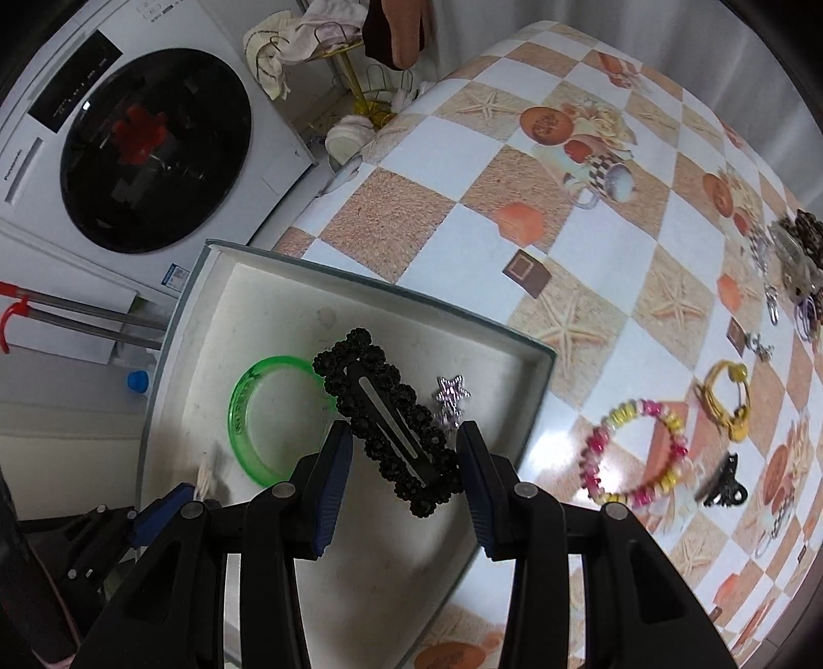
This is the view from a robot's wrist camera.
Question: For a 0.4 in opening, is the black beaded hair clip at column 427, row 479 narrow enough? Answer in JSON.
Answer: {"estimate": false}

Question: Check which of the tray and the black beaded hair clip at column 427, row 479 is farther from the camera. Answer in JSON.
Answer: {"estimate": "tray"}

